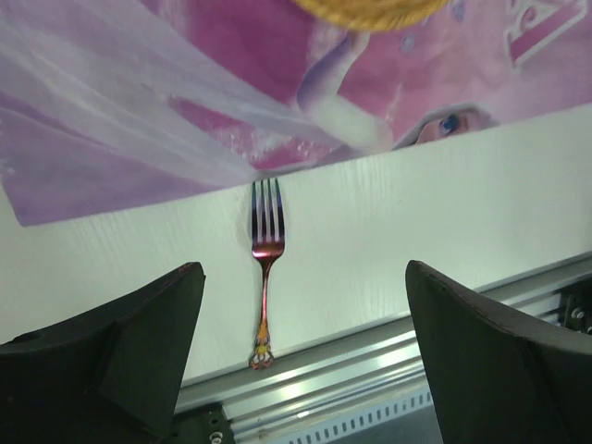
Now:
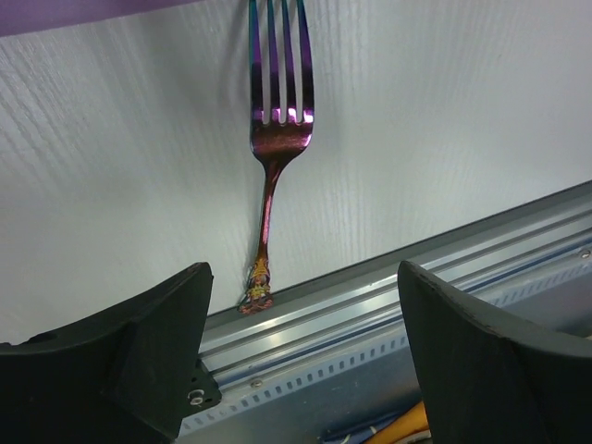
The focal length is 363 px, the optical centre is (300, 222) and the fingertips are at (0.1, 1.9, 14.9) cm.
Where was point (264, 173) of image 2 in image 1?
[261, 267]
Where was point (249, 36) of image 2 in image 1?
[251, 199]
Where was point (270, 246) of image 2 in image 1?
[269, 316]
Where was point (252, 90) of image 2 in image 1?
[252, 225]
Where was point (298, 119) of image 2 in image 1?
[276, 239]
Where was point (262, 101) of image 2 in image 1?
[257, 229]
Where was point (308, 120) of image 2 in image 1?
[281, 240]
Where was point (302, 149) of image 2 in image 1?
[280, 254]
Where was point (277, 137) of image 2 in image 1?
[266, 248]
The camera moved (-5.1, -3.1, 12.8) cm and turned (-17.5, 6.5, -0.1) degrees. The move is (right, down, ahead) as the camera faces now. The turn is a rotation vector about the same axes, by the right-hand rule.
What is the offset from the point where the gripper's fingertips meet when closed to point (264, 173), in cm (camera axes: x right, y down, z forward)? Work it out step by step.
Match in image 1: (261, 267)
Lens distortion: small
Corrected for the turn = (261, 267) rotated by (17.5, -6.5, 0.1) degrees = (218, 155)
Disparity in x = 218 - 264 = -46 px
Pixels from centre = 218 - 300 = -82 px
Depth = (focal length * move right - pixels from centre * move ahead) / disparity = (363 * (-5.1) - (-82) * 12.8) / (-46) = (-1851.3 - (-1049.6)) / (-46) = -801.7 / (-46) = 17.4 cm
Right of the camera = (x - centre x) * depth / focal length = (264 - 300) * 17.4 / 363 = -1.7 cm
Down from the camera = (y - centre y) * depth / focal length = (173 - 222) * 17.4 / 363 = -2.3 cm
From the fingertips = (right, down, depth) - fingertips = (-1.7, -2.3, 17.4) - (0.1, 1.9, 14.9) = (-1.8, -4.2, 2.5) cm
Is that point where the fingertips would close? no
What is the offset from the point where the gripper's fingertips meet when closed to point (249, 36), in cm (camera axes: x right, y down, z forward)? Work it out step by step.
Match in image 1: (251, 199)
Lens distortion: small
Corrected for the turn = (251, 199) rotated by (17.5, -6.5, 0.1) degrees = (203, 80)
Disparity in x = 203 - 249 = -46 px
Pixels from centre = 203 - 300 = -97 px
Depth = (focal length * move right - pixels from centre * move ahead) / disparity = (363 * (-5.1) - (-97) * 12.8) / (-46) = (-1851.3 - (-1241.6)) / (-46) = -609.7 / (-46) = 13.3 cm
Right of the camera = (x - centre x) * depth / focal length = (249 - 300) * 13.3 / 363 = -1.9 cm
Down from the camera = (y - centre y) * depth / focal length = (36 - 222) * 13.3 / 363 = -6.8 cm
From the fingertips = (right, down, depth) - fingertips = (-1.9, -6.8, 13.3) - (0.1, 1.9, 14.9) = (-2.0, -8.7, -1.6) cm
Is that point where the fingertips would close? no
